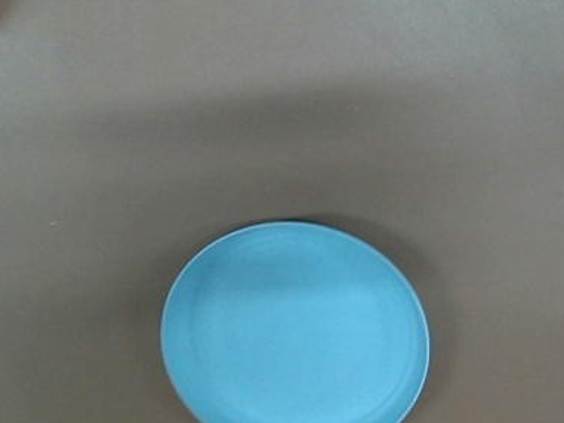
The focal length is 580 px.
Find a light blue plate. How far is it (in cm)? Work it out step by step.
Location: (296, 336)
Edges: (162, 341), (428, 341)
Apparent span = 428 - 162 = 266 px
True span ≈ 20.4 cm
Distance from the camera = focal length * true span / apparent span = 580 * 20.4 / 266 = 44.5 cm
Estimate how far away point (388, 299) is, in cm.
42.6
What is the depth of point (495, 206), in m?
0.40
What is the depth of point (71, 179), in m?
0.41
